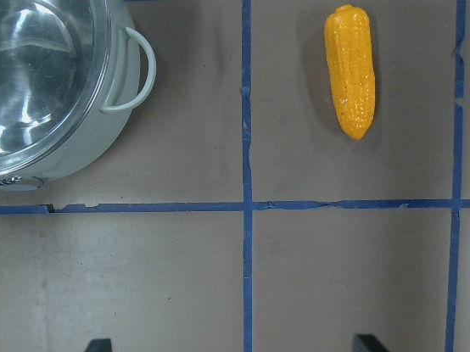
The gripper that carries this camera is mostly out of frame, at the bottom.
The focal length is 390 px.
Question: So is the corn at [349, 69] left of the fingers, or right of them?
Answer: Relative to the end effector, the corn at [349, 69] falls on the right.

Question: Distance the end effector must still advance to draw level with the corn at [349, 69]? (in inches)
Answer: Depth-wise, along the approach, the corn at [349, 69] lies in front of the fingers by 10.3 inches.

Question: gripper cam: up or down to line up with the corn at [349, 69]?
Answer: To line up on the corn at [349, 69], the camera view shows the gripper should go up.

